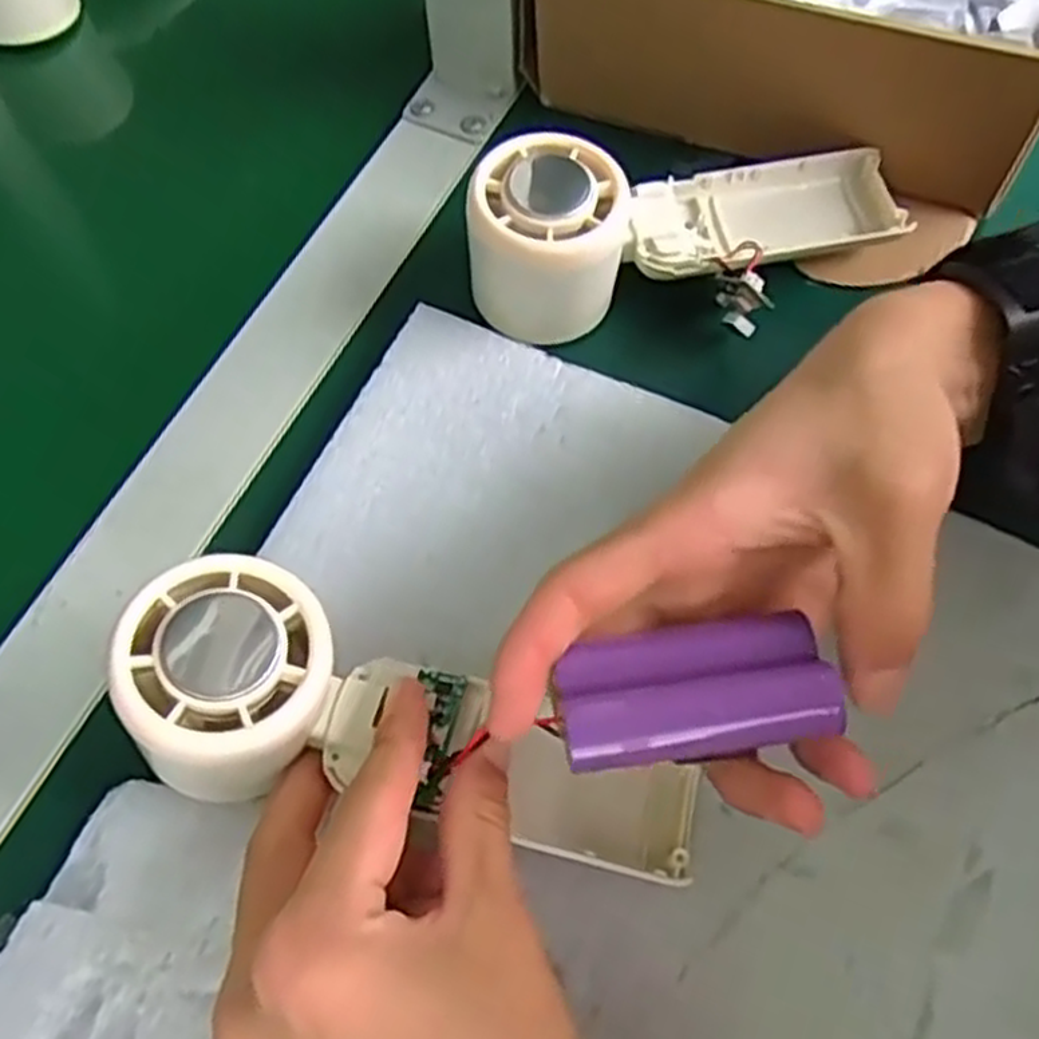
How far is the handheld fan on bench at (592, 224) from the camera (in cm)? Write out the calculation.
Endpoints: (470, 284), (879, 152)
Physical size ~ 15.5 cm
Apparent size = sqrt((879 - 470)**2 + (284 - 152)**2) = 430 px
Focal length ~ 950 px
Distance = focal length * physical size / apparent size = 950 * 15.5 / 430 = 34.2 cm
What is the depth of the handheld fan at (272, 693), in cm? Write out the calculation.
Endpoints: (107, 663), (700, 771)
Physical size ~ 16.4 cm
Apparent size = sqrt((700 - 107)**2 + (771 - 663)**2) = 603 px
Distance = focal length * physical size / apparent size = 950 * 16.4 / 603 = 25.8 cm
